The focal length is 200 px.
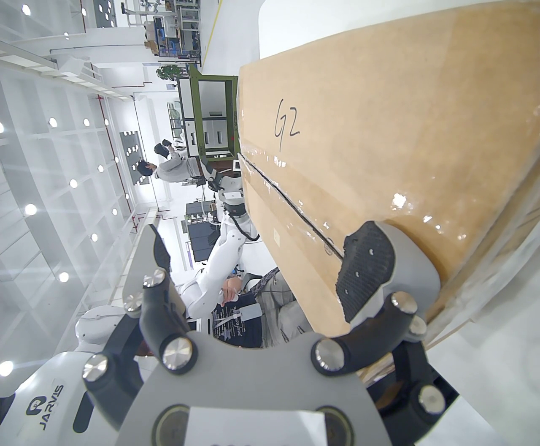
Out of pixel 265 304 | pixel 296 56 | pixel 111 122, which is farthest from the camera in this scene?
pixel 111 122

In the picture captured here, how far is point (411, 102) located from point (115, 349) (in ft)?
0.469

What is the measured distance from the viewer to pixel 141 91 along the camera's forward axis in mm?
5525

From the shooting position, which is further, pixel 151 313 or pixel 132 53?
pixel 132 53

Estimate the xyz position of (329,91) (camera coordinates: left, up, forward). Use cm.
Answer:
(-3.8, 7.6, 12.0)

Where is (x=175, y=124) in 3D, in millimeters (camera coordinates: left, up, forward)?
(2717, 2714, 5817)

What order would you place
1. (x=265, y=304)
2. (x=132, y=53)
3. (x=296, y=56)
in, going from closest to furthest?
(x=296, y=56) → (x=265, y=304) → (x=132, y=53)

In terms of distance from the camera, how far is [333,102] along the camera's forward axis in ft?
0.389

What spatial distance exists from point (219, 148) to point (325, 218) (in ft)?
6.754

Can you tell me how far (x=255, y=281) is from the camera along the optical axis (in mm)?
1257

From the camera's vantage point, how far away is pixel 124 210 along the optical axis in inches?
251.68

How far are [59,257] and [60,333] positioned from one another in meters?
1.545

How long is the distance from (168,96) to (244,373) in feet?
23.588

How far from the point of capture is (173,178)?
2.450 m

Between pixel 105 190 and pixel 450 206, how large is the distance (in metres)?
7.445

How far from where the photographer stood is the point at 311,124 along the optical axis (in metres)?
0.145

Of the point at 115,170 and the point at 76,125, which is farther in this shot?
the point at 115,170

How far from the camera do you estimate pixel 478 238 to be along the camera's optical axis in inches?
2.42

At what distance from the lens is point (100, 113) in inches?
227.13

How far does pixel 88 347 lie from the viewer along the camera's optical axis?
1.447ft

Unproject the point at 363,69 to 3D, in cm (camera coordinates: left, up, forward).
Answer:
(-4.7, 7.2, 9.3)

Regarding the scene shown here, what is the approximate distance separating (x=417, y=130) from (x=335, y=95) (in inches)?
2.33

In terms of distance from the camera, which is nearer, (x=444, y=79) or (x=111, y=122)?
(x=444, y=79)
